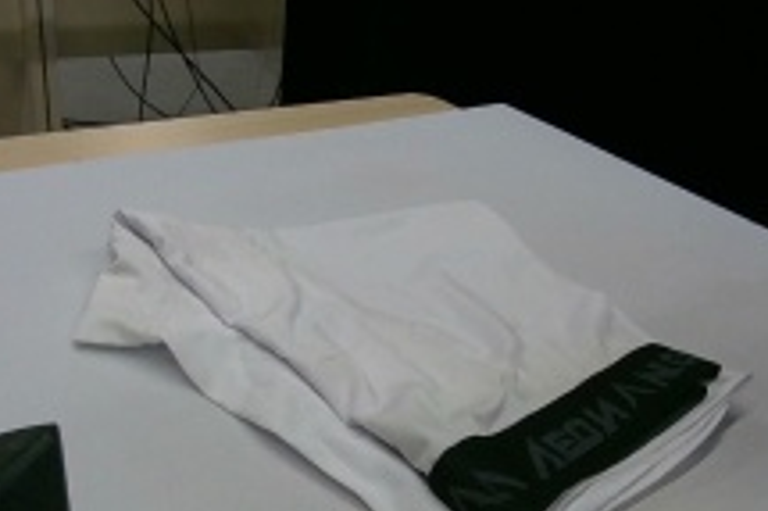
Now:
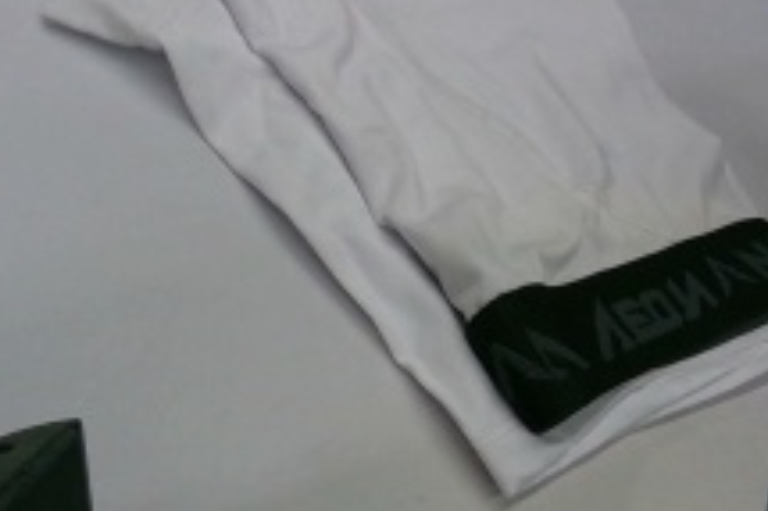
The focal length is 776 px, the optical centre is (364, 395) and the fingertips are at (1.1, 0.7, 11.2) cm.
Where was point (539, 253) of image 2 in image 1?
[473, 413]
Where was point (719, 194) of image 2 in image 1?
[614, 333]
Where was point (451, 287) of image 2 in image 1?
[411, 455]
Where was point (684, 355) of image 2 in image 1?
[610, 462]
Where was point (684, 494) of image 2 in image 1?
out of view
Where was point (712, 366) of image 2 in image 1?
[638, 465]
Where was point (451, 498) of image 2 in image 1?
out of view
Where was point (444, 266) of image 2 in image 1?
[401, 441]
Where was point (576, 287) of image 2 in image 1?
[510, 432]
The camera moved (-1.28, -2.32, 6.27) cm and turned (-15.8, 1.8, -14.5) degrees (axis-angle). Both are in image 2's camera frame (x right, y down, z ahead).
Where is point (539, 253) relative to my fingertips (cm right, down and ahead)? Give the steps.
Same point in image 1: (473, 413)
Lens distortion: small
Without the rotation = (473, 413) rotated by (15.8, -1.8, 14.5) degrees = (470, 222)
Parallax in x = 470 - 539 = -69 px
Pixels from centre = 470 - 364 = 106 px
Depth = (focal length * move right - pixels from centre * move ahead) / parallax = (776 * (-1.28) - 106 * 6.27) / (-69) = (-993.28 - 664.62) / (-69) = -1657.9 / (-69) = 24.0 cm
Right of the camera = (x - centre x) * depth / focal length = (539 - 364) * 24.0 / 776 = 5.4 cm
Down from the camera = (y - centre y) * depth / focal length = (253 - 395) * 24.0 / 776 = -4.4 cm
From the fingertips = (right, down, depth) - fingertips = (5.4, -4.4, 24.0) - (1.1, 0.7, 11.2) = (4.3, -5.1, 12.8) cm
If I closed now, would that point be between the fingertips? no
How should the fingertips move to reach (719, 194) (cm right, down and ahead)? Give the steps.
Same point in image 1: (614, 333)
Lens distortion: small
Without the rotation = (614, 333) rotated by (15.8, -1.8, 14.5) degrees = (635, 178)
Parallax in x = 635 - 719 = -84 px
Pixels from centre = 635 - 364 = 271 px
Depth = (focal length * move right - pixels from centre * move ahead) / parallax = (776 * (-1.28) - 271 * 6.27) / (-84) = (-993.28 - 1699.17) / (-84) = -2692.45 / (-84) = 32.1 cm
Right of the camera ≈ 14.8 cm
Down from the camera ≈ -8.3 cm
From the fingertips = (right, down, depth) - fingertips = (14.8, -8.3, 32.1) - (1.1, 0.7, 11.2) = (13.7, -9.0, 20.9) cm
If I closed now, would that point be between the fingertips? no
